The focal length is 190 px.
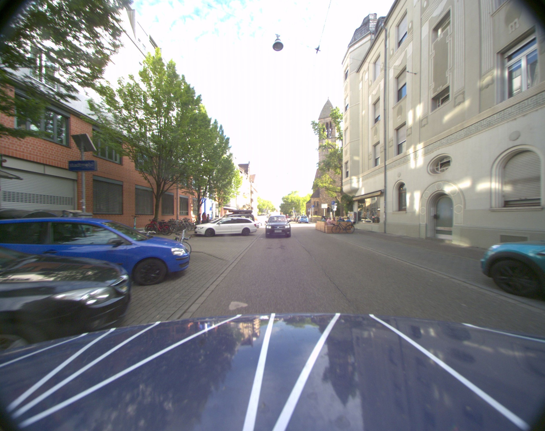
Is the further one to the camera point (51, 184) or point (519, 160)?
point (51, 184)

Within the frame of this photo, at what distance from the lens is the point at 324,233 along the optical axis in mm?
16545

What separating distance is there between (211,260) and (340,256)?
5017 mm

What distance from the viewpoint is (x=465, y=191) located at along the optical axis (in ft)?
27.2

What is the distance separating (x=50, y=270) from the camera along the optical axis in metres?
2.88

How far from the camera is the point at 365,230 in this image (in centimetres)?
1765

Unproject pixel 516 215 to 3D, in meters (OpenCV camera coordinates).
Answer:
(8.26, -0.07, 6.51)

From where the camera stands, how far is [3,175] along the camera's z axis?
25.8 feet

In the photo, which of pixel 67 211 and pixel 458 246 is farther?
pixel 67 211

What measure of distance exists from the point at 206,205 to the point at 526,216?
111 feet

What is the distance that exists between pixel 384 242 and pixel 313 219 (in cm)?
3309

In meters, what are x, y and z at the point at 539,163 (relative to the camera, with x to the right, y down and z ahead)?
(8.57, -1.74, 6.17)

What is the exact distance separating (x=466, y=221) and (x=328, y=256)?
6277 mm

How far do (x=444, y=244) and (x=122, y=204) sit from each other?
20.6 m

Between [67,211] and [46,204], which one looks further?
[67,211]

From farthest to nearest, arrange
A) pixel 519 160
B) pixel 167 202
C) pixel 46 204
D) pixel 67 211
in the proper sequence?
pixel 167 202, pixel 67 211, pixel 46 204, pixel 519 160

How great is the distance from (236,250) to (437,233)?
10583 millimetres

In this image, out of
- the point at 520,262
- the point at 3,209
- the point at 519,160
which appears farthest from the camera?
the point at 3,209

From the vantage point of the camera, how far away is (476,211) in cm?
787

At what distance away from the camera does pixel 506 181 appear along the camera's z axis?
706 centimetres

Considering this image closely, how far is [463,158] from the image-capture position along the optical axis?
8.42m

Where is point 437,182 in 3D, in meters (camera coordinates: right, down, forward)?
(8.37, -1.81, 9.79)

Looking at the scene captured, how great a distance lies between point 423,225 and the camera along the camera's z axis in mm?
10723
